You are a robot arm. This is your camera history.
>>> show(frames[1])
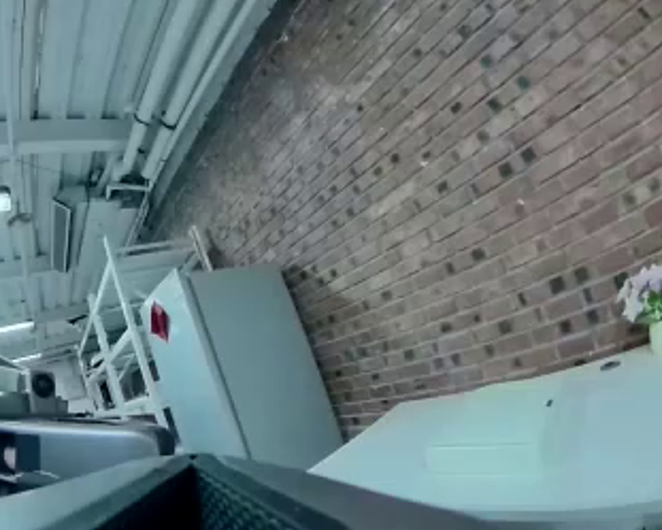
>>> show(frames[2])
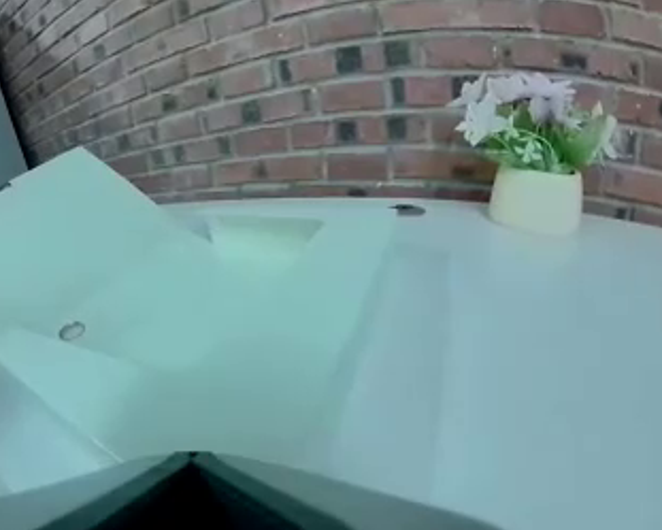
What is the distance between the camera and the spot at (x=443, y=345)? Estimated at 0.26 m.
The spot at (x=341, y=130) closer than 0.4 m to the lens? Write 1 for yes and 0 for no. 0
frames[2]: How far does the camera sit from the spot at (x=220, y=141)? Maybe 0.63 m.
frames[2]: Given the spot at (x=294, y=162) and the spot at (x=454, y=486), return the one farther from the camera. The spot at (x=294, y=162), it's more distant.
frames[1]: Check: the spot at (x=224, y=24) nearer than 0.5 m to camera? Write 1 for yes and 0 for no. 0
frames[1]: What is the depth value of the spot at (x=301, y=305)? That's 1.60 m.
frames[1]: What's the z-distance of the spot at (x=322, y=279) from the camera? Close to 1.51 m.
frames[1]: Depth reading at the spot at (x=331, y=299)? About 1.49 m from the camera.
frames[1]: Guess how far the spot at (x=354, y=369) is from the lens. It's about 1.44 m away.
